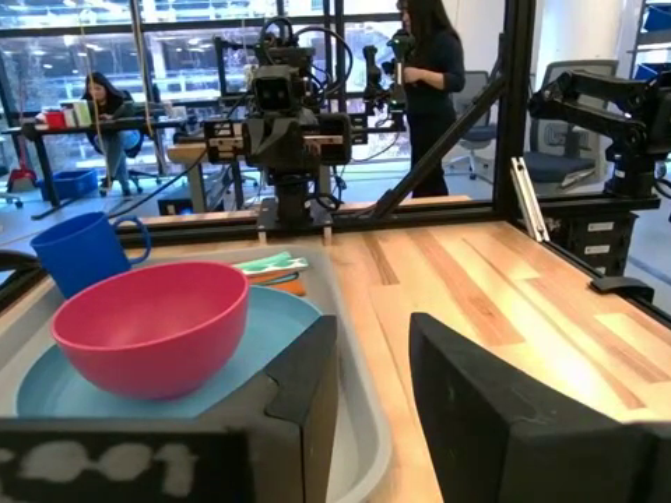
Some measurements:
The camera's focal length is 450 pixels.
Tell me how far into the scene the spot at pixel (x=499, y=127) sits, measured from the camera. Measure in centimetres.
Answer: about 75.0 cm
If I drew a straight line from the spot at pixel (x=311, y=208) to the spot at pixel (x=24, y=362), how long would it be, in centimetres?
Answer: about 48.0 cm
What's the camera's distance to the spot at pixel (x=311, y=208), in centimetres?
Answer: about 79.4 cm
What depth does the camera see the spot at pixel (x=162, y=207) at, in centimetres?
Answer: about 263.8 cm
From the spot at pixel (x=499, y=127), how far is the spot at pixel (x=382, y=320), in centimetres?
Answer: about 44.3 cm
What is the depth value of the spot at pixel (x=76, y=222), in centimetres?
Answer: about 56.4 cm
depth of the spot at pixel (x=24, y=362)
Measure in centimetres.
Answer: about 43.3 cm
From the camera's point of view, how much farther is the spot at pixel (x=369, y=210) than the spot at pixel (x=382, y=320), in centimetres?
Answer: about 30.6 cm
